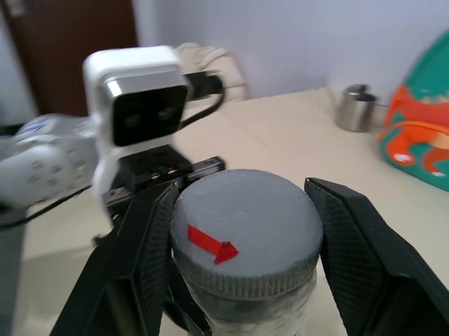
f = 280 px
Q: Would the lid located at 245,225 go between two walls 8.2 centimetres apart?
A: Yes
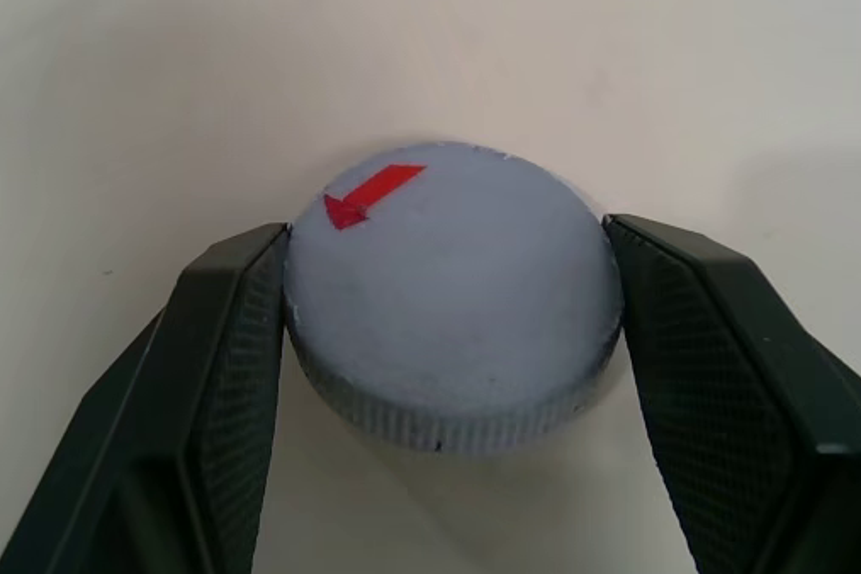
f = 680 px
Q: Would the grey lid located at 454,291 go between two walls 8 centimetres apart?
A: Yes
